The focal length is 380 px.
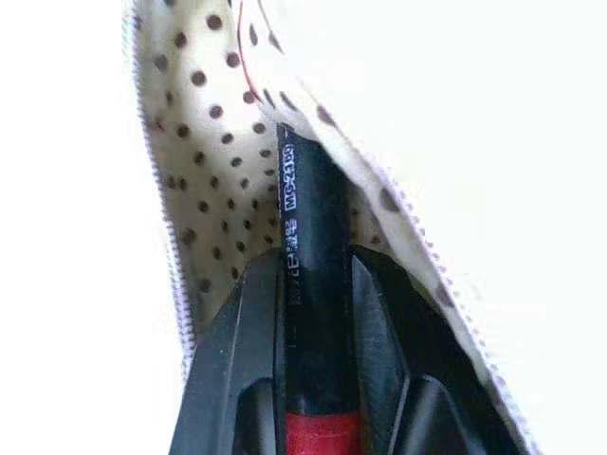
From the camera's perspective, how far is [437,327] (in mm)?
65

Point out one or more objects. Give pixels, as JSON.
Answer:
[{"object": "pouch", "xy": [189, 142]}]

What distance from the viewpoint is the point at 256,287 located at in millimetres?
73

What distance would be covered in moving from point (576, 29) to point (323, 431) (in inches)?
4.05

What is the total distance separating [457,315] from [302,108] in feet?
0.143

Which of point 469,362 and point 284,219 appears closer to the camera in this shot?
point 469,362

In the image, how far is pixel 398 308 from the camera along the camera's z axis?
6.8cm

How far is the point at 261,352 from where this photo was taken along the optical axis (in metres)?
0.061

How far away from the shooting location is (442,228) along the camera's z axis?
59mm

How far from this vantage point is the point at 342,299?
89 mm

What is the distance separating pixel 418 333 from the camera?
64 millimetres

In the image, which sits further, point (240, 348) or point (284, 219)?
point (284, 219)

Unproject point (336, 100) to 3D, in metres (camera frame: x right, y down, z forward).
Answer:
(0.006, -0.021, 0.061)

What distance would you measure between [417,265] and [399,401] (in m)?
0.023

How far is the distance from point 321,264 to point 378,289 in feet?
0.061

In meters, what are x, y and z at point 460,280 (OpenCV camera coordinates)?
(0.025, 0.008, 0.058)

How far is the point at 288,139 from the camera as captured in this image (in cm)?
9.1
